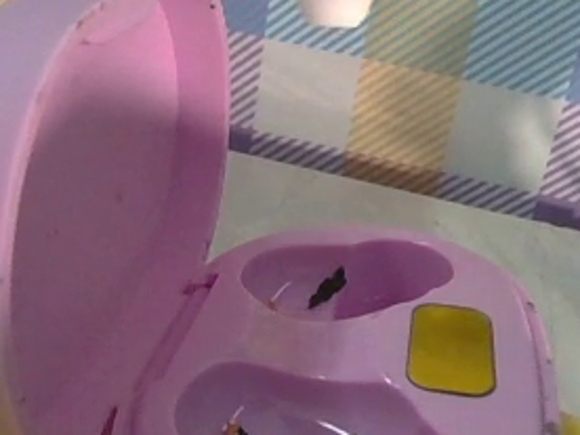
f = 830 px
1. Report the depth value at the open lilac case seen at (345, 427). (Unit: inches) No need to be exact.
3 inches.
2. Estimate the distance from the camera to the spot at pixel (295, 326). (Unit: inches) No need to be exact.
4 inches.
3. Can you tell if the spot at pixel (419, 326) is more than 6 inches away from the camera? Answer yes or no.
No.
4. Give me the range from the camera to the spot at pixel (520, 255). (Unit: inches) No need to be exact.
24 inches.
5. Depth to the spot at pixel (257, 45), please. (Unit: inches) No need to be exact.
29 inches.
